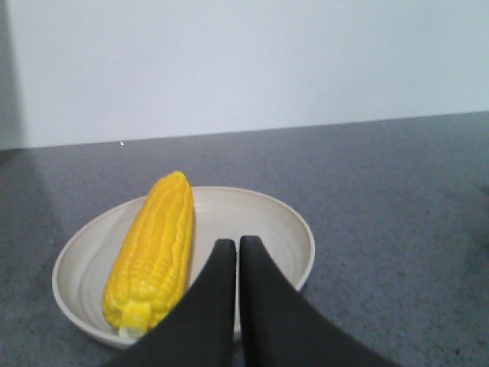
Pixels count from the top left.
* **width (the corn at (145, 287)):** 4.8 cm
